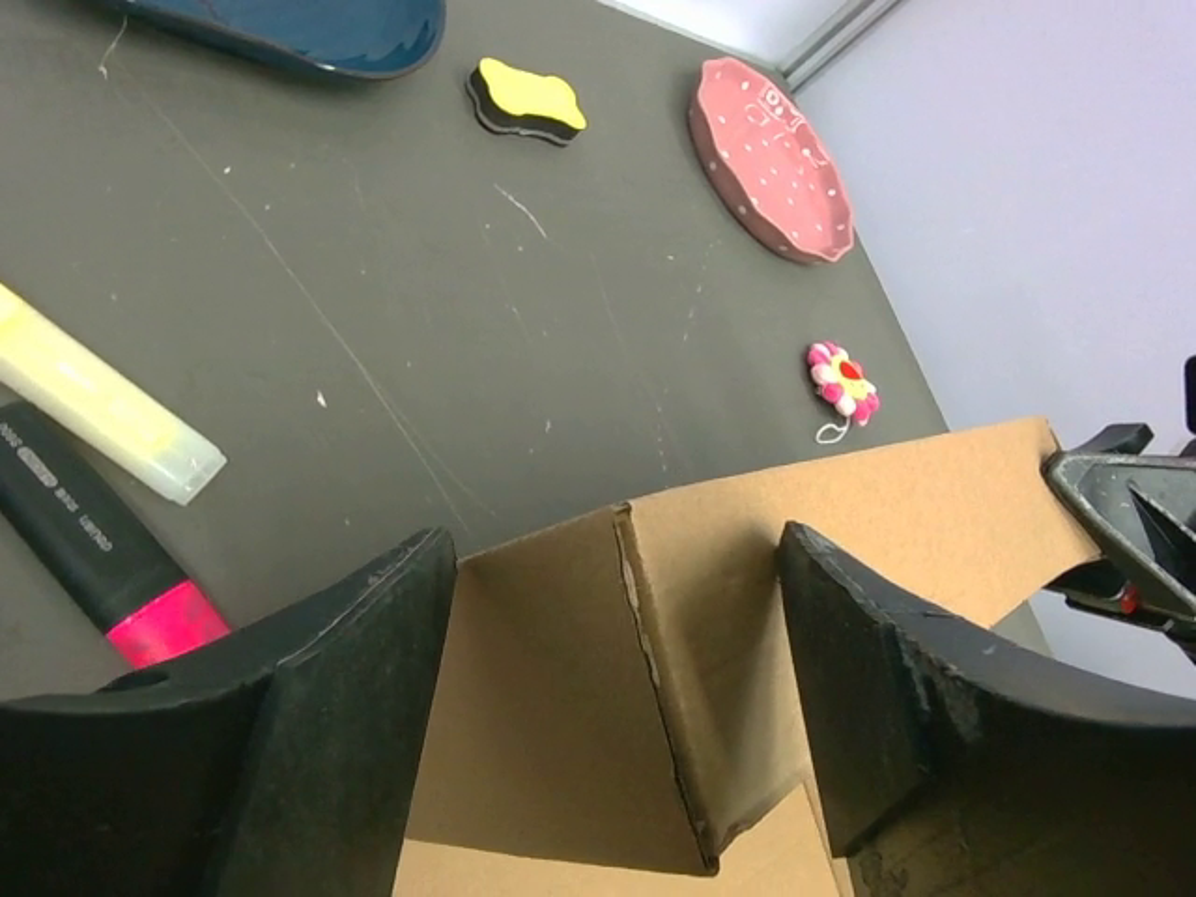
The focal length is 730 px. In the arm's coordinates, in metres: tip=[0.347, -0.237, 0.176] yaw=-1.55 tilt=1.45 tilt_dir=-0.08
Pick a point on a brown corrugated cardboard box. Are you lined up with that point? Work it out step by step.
Brown corrugated cardboard box: at (617, 714)
Where the gripper would land, going straight down: (612, 543)
Offset right in the picture ≈ -0.001 m
Offset up in the picture ≈ -0.034 m
Picture right, in the arm's axes = (cos(yaw), sin(yaw)) = (cos(-1.55), sin(-1.55)) = (0.021, -1.000)
Picture up, in the arm's axes = (-sin(yaw), cos(yaw)) = (1.000, 0.021)
Move = offset right · picture right + offset up · picture up = -0.001 · (0.021, -1.000) + (-0.034) · (1.000, 0.021) = (-0.034, 0.000) m
New position = tip + move = (0.347, -0.237) + (-0.034, 0.000) = (0.313, -0.237) m
Distance to move = √((-0.034)² + 0.000²) = 0.034 m
Lined up (within 0.02 m)? 0.034 ≥ 0.02, so no
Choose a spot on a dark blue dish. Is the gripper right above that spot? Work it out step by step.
Dark blue dish: at (350, 38)
Where the gripper would land, going straight down: (612, 543)
Offset right in the picture ≈ -0.065 m
Offset up in the picture ≈ 0.298 m
Picture right, in the arm's axes = (cos(yaw), sin(yaw)) = (cos(-1.55), sin(-1.55)) = (0.021, -1.000)
Picture up, in the arm's axes = (-sin(yaw), cos(yaw)) = (1.000, 0.021)
Move = offset right · picture right + offset up · picture up = -0.065 · (0.021, -1.000) + 0.298 · (1.000, 0.021) = (0.297, 0.071) m
New position = tip + move = (0.347, -0.237) + (0.297, 0.071) = (0.644, -0.166) m
Distance to move = √(0.297² + 0.071²) = 0.305 m
Lined up (within 0.02 m)? 0.305 ≥ 0.02, so no
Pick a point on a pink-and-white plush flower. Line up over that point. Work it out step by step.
Pink-and-white plush flower: at (841, 382)
Where the gripper would land, going straight down: (612, 543)
Offset right in the picture ≈ 0.321 m
Offset up in the picture ≈ 0.265 m
Picture right, in the arm's axes = (cos(yaw), sin(yaw)) = (cos(-1.55), sin(-1.55)) = (0.021, -1.000)
Picture up, in the arm's axes = (-sin(yaw), cos(yaw)) = (1.000, 0.021)
Move = offset right · picture right + offset up · picture up = 0.321 · (0.021, -1.000) + 0.265 · (1.000, 0.021) = (0.272, -0.315) m
New position = tip + move = (0.347, -0.237) + (0.272, -0.315) = (0.619, -0.552) m
Distance to move = √(0.272² + (-0.315)²) = 0.416 m
Lined up to begin with (within 0.02 m)? 0.416 ≥ 0.02, so no
